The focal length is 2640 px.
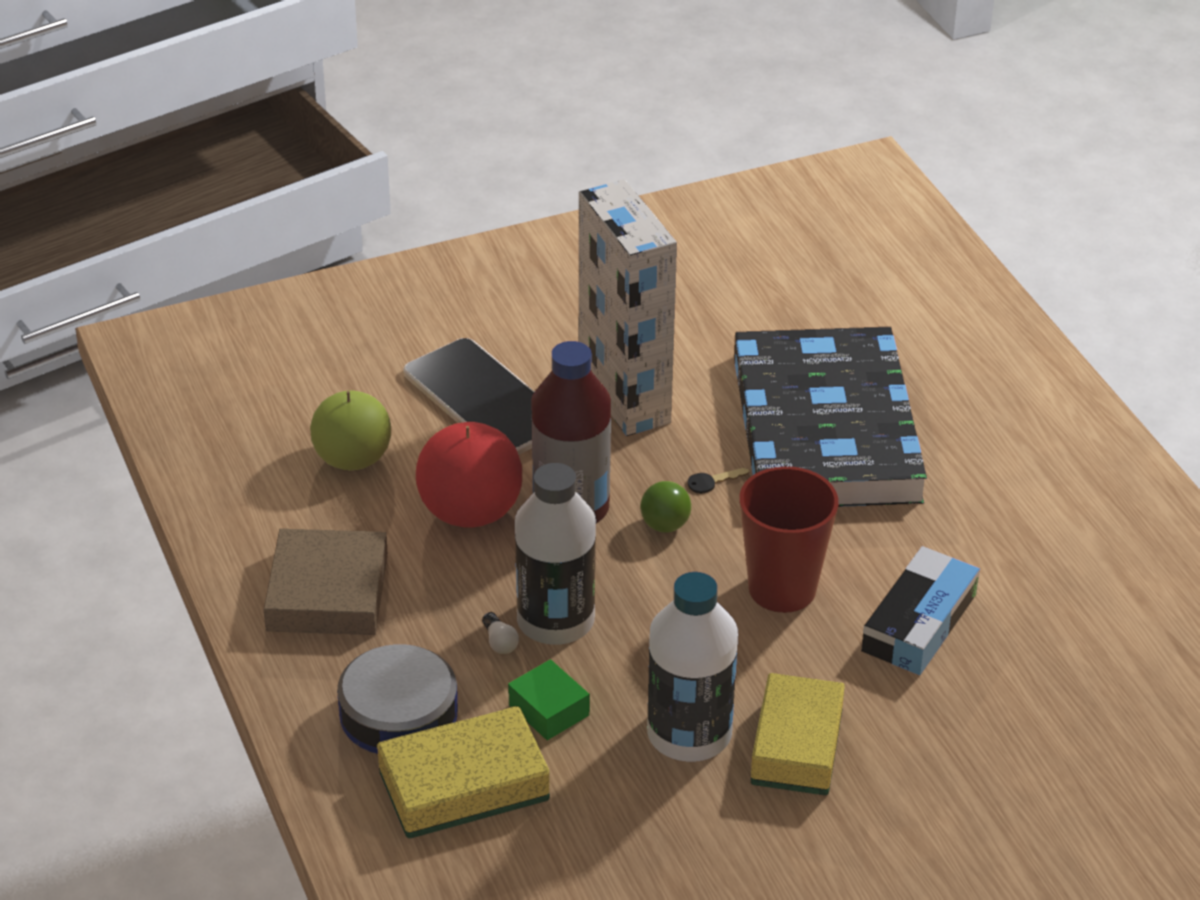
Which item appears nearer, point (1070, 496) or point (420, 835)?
point (420, 835)

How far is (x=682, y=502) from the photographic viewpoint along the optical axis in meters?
2.02

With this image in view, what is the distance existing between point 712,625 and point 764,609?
188 millimetres

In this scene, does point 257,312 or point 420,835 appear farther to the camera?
point 257,312

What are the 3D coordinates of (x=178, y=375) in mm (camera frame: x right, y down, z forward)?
(-350, -62, 2188)

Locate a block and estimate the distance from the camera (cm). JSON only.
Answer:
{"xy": [549, 699], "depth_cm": 188.0}

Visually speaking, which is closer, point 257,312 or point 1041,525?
point 1041,525

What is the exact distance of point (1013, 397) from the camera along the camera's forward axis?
85.58 inches

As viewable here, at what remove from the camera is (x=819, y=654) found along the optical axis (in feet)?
6.39

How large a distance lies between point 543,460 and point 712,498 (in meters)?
0.15

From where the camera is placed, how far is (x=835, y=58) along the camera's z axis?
3.74m

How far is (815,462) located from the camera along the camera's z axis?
206.9 cm

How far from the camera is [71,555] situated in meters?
2.95

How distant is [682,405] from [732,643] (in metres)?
0.39

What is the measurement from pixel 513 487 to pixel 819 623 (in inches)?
10.07

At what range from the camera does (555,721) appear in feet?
6.15

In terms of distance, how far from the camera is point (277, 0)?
3.22 metres

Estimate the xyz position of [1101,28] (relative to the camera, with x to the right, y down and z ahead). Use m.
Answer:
(0.723, -0.608, 3.801)
